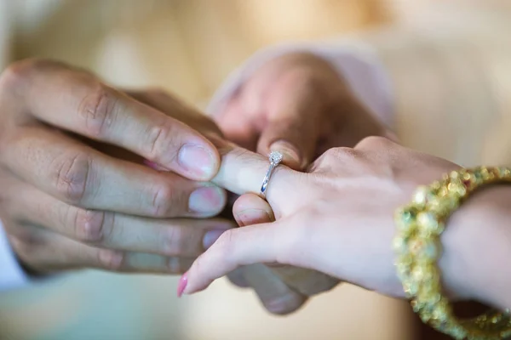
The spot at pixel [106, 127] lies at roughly 30.1 centimetres from the camera.
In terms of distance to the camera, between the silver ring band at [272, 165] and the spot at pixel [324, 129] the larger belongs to the spot at pixel [324, 129].
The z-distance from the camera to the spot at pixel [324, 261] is 26.5 centimetres.
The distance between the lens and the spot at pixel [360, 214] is 26.2 centimetres.
